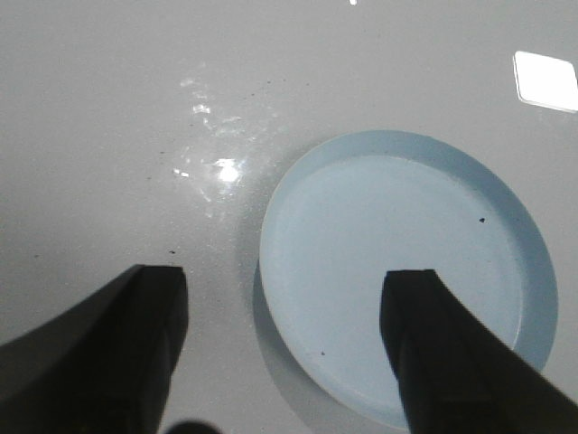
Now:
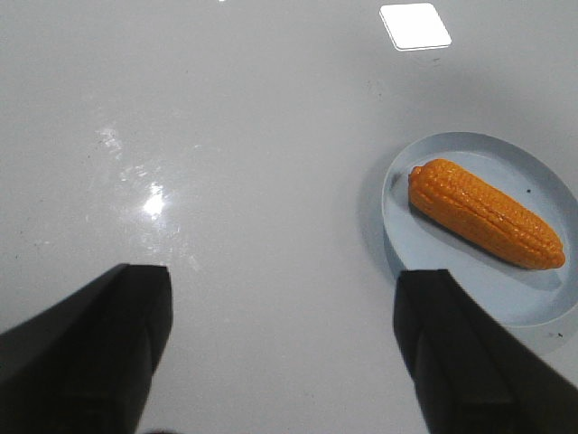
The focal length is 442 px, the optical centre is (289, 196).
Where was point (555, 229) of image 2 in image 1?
out of view
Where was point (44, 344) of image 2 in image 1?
on the gripper
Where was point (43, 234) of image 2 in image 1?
[183, 164]
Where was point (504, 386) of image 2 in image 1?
on the gripper
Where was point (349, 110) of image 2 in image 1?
[558, 136]
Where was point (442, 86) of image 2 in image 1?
out of view
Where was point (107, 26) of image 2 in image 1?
out of view
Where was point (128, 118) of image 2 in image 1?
[302, 68]
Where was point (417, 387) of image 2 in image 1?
on the gripper
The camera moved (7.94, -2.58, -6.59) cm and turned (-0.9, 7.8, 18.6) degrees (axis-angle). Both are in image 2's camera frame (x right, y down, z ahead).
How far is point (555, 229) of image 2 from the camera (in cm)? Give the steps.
In image 1: out of view, so can't triangulate
Depth by eye ≈ 40.4 cm
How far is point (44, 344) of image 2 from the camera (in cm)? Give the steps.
In image 1: it moves with the camera, so can't triangulate
Depth by eye ≈ 7.5 cm
